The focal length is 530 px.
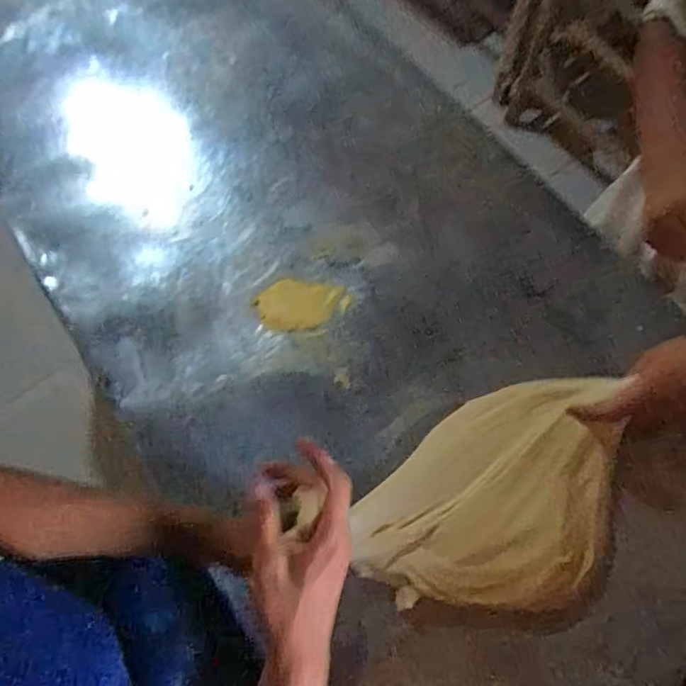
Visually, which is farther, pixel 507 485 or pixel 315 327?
pixel 315 327

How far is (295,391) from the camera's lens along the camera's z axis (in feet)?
2.080

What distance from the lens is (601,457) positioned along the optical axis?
570 millimetres

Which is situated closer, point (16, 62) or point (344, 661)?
point (344, 661)

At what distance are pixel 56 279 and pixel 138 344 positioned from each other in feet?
0.502

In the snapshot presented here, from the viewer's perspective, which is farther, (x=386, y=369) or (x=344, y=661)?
(x=386, y=369)

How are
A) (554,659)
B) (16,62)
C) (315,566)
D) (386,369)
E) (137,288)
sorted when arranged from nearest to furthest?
(315,566) < (554,659) < (386,369) < (137,288) < (16,62)

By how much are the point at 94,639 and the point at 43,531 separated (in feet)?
0.345

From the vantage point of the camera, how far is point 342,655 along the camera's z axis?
21.19 inches

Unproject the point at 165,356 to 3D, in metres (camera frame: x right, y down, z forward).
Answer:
(-0.216, 0.017, 0.649)

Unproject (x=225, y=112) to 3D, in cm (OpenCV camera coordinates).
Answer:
(-18.9, -37.2, 86.0)

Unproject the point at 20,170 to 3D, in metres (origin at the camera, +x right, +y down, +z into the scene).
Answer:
(-0.505, -0.270, 0.837)

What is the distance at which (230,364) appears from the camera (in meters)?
0.644

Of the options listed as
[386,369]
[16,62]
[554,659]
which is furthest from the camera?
[16,62]

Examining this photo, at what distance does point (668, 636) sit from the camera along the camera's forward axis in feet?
1.723

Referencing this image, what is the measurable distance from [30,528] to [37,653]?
0.103m

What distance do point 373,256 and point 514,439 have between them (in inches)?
11.22

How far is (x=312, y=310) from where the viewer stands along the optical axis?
0.660 m

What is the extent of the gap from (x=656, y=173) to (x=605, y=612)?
1.677 ft

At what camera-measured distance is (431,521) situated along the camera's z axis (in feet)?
1.780

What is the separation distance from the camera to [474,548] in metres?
0.528

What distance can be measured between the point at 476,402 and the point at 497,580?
7.28 inches

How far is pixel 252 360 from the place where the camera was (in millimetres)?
643
